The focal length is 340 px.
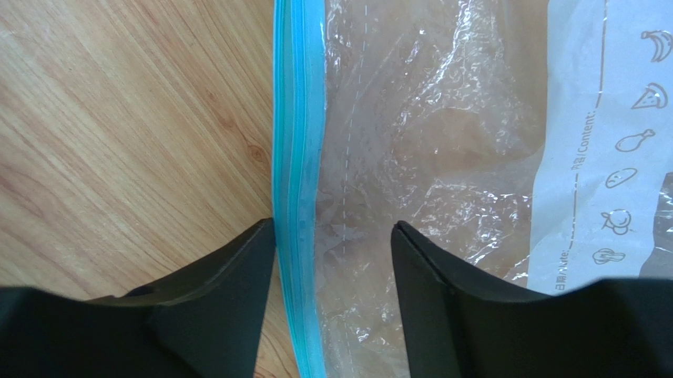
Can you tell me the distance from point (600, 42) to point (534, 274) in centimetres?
13.0

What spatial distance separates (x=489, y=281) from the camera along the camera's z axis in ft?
0.267

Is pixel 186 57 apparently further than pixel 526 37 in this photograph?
No

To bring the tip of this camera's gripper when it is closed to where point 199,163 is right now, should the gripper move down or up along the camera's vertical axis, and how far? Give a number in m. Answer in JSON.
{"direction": "up", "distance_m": 0.027}

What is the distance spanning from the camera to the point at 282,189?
0.145 m

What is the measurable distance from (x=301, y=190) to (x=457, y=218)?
0.090 metres

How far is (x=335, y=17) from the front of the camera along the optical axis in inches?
5.34

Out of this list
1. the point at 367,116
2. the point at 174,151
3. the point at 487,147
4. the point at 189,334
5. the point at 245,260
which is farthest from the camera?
the point at 487,147

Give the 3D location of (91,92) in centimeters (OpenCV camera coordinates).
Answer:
(-8.4, -3.3, 11.7)

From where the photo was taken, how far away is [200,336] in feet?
0.229

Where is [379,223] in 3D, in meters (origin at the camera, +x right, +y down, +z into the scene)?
(0.024, 0.018, 0.172)

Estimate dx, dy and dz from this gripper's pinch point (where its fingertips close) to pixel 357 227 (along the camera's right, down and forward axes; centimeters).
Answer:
(1.3, 0.3, 1.9)

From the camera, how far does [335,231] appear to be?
0.165m

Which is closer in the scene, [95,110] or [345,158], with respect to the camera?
[95,110]

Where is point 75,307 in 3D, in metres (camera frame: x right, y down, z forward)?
(-0.032, 0.015, 0.042)

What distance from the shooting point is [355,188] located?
0.161 metres

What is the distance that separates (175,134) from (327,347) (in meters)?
0.134

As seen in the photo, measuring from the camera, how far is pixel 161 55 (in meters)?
0.120

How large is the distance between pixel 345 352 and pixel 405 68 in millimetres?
153

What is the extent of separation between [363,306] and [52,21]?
17.6 cm

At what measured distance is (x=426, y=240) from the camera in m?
0.115

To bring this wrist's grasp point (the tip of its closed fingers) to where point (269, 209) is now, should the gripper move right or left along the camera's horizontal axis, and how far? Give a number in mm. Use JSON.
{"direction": "left", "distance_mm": 27}

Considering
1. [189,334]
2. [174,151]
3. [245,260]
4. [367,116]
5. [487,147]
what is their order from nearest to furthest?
[189,334] → [245,260] → [174,151] → [367,116] → [487,147]

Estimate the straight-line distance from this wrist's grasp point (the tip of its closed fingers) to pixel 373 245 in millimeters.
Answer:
36

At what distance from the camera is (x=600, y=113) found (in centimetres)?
18.0

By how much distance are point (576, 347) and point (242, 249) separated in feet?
0.292
